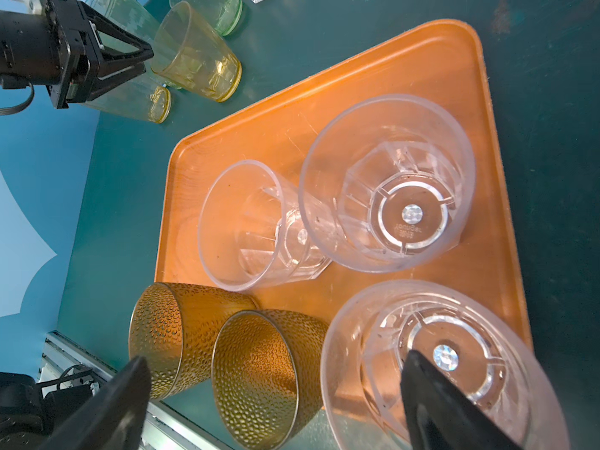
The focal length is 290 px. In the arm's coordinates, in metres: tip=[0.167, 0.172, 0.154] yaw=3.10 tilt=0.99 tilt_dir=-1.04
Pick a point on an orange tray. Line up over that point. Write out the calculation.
Orange tray: pixel (428, 62)
Where the gripper would land: (356, 343)
Offset right in the picture ~ 0.051 m
Offset up in the picture ~ 0.188 m
Picture right, in the arm's axes = (cos(yaw), sin(yaw)) = (cos(3.10), sin(3.10)) = (-0.999, 0.042)
Picture up, in the arm's axes = (-sin(yaw), cos(yaw)) = (-0.042, -0.999)
Move = offset right * picture right + offset up * picture up = 0.051 * (-0.999, 0.042) + 0.188 * (-0.042, -0.999) = (-0.059, -0.186) m
New position = tip + move = (0.167, 0.172) + (-0.059, -0.186) = (0.108, -0.014) m
Length of the move = sqrt((-0.059)**2 + (-0.186)**2) = 0.195 m
Already lined up (within 0.02 m)? 0.195 >= 0.02, so no
